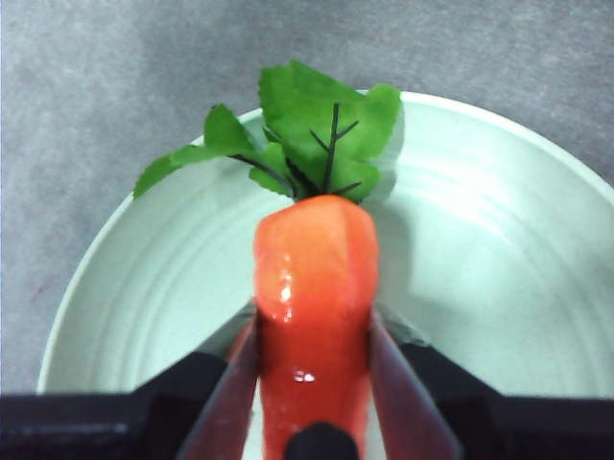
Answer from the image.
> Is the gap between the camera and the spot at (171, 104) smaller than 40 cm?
yes
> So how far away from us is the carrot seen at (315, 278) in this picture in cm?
roughly 11.8 cm
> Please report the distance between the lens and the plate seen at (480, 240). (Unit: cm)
roughly 14.7 cm
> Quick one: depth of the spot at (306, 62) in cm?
roughly 18.6 cm
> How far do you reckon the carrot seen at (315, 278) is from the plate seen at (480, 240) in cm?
roughly 6.4 cm
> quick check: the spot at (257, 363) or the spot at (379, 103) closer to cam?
the spot at (257, 363)
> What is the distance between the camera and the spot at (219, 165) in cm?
roughly 17.1 cm
